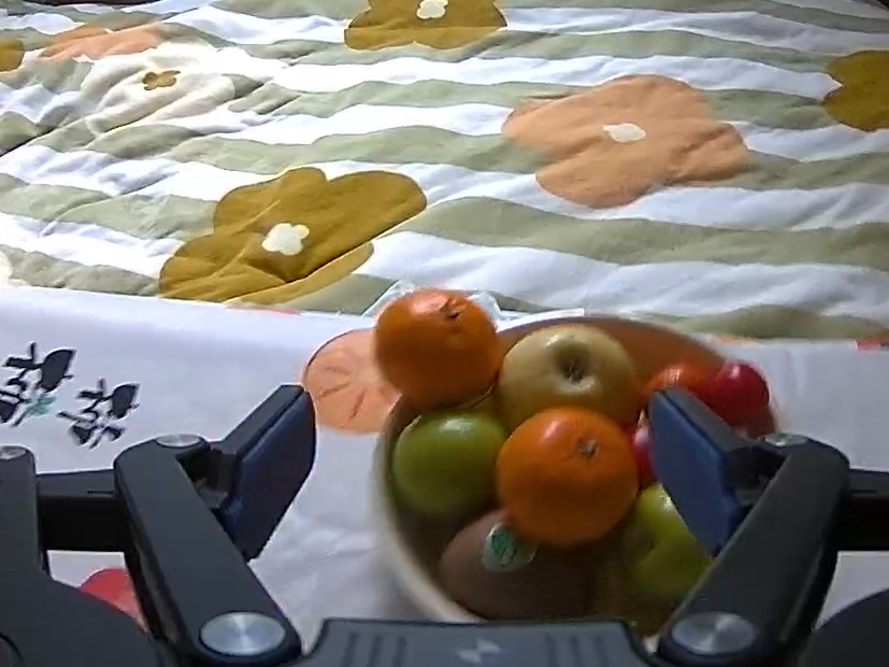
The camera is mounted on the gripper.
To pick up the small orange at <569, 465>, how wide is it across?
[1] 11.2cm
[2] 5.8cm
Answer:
2
